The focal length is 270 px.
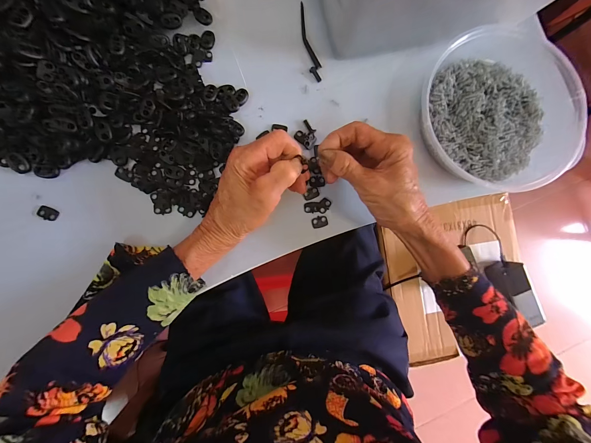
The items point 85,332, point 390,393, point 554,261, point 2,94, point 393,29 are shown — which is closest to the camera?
point 85,332

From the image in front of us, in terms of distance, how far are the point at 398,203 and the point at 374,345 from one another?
0.949 ft

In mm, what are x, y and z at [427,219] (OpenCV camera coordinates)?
(123, -2, 252)

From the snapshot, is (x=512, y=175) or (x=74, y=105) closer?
(x=74, y=105)

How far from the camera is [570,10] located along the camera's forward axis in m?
1.081

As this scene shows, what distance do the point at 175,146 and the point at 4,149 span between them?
0.158 m

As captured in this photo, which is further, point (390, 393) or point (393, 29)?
point (390, 393)

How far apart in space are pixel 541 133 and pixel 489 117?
0.264 ft

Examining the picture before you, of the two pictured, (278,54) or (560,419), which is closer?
(560,419)

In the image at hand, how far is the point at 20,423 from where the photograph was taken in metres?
0.193

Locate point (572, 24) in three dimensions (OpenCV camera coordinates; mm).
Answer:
(1180, -841, 1152)

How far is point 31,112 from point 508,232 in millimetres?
813

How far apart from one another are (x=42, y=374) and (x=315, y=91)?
0.371 meters

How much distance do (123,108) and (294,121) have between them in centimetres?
18.5

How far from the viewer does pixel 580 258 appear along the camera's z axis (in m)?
1.373

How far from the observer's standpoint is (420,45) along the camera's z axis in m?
0.338

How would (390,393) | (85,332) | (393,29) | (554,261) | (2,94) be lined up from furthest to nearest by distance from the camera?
(554,261) → (390,393) → (393,29) → (2,94) → (85,332)

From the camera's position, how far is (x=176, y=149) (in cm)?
29.6

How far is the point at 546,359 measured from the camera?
0.251 m

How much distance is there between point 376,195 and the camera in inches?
9.45

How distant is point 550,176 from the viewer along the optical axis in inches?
11.74

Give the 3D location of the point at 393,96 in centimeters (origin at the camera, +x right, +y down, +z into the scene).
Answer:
(12.2, -15.6, 33.6)

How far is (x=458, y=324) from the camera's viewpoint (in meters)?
0.287
